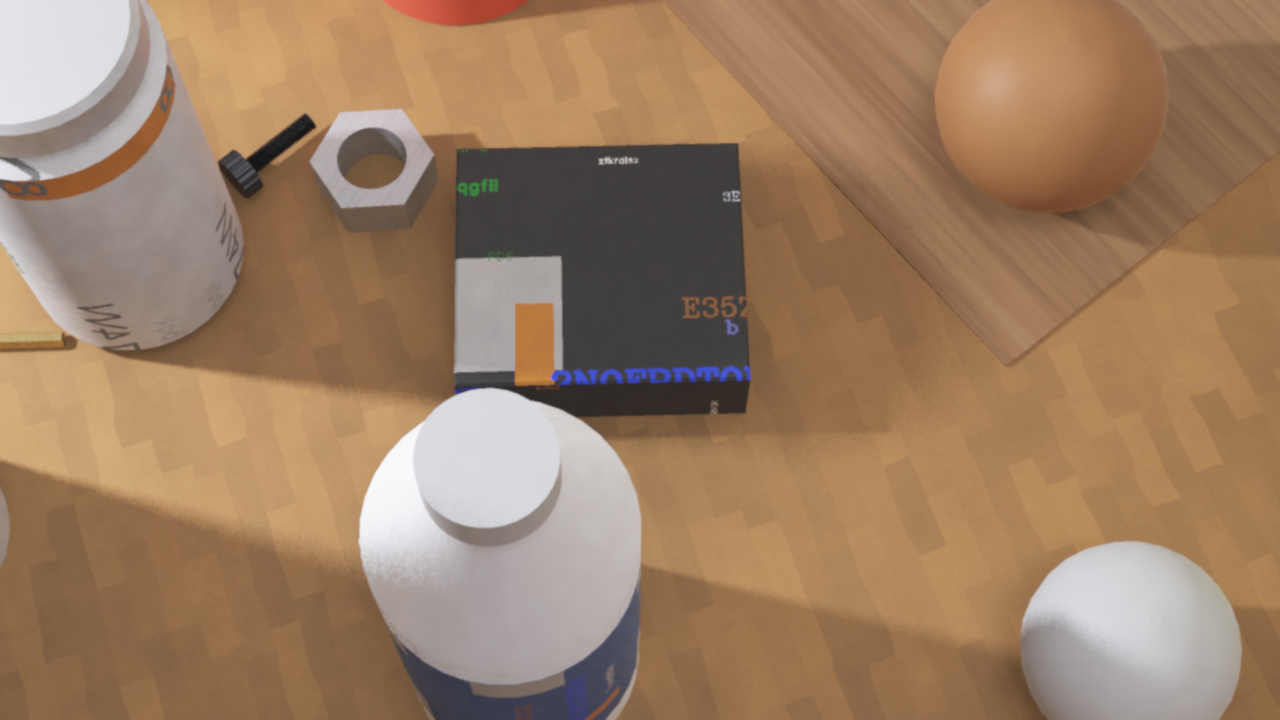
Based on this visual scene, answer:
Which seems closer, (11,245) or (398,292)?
(11,245)

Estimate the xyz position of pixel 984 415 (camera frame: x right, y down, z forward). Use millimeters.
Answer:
(100, 16, 582)

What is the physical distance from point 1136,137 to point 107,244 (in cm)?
28.2

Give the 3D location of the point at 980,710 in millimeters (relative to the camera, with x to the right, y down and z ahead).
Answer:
(94, 96, 549)

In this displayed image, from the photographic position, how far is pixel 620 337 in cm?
56.0

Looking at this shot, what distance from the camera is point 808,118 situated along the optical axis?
2.026 feet

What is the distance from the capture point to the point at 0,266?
0.598m

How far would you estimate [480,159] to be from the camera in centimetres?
58.1

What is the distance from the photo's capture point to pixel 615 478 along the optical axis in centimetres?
44.8

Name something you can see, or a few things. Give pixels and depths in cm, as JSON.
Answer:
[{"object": "box", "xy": [603, 278], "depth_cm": 56.7}, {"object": "bottle", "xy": [507, 562], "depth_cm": 42.0}]

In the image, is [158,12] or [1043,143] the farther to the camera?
[158,12]

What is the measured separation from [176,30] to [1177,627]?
353 mm

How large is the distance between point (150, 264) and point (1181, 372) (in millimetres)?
297

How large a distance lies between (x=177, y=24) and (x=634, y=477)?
209 mm

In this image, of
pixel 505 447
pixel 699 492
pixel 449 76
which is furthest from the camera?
pixel 449 76

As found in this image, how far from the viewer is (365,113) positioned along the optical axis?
0.599m

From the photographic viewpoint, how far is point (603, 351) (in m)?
0.559

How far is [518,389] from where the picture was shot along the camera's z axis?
1.832ft
